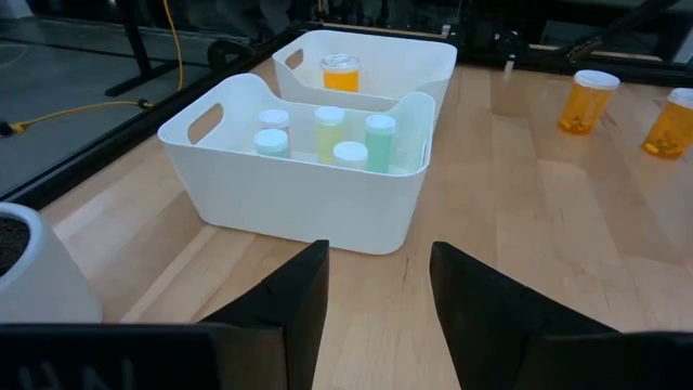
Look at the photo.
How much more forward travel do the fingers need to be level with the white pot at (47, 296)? Approx. 48 mm.
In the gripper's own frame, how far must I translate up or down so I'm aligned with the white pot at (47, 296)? Down by 49 mm.
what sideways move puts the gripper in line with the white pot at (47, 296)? Left by 160 mm.
